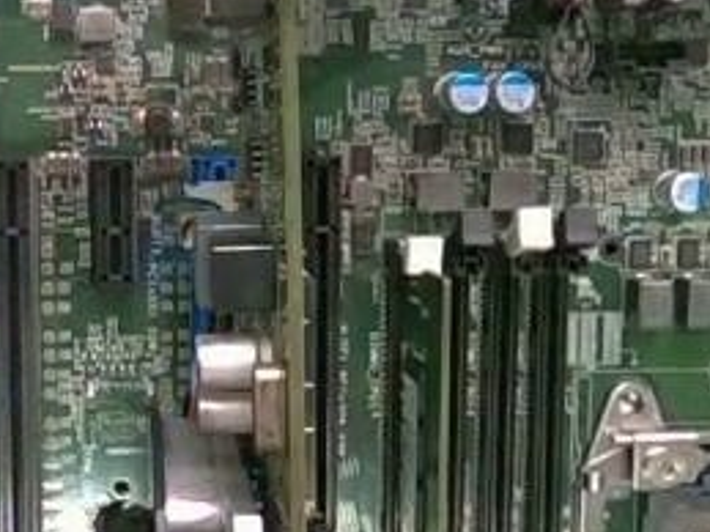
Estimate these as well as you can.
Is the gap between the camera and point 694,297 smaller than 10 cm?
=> no
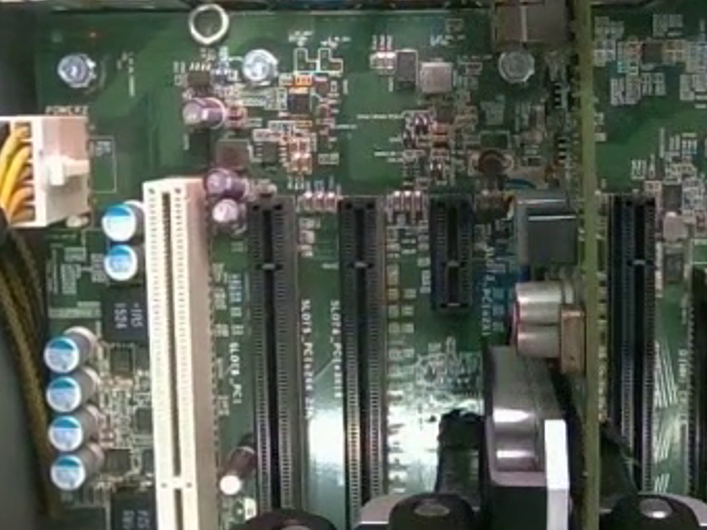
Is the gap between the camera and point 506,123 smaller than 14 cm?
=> no
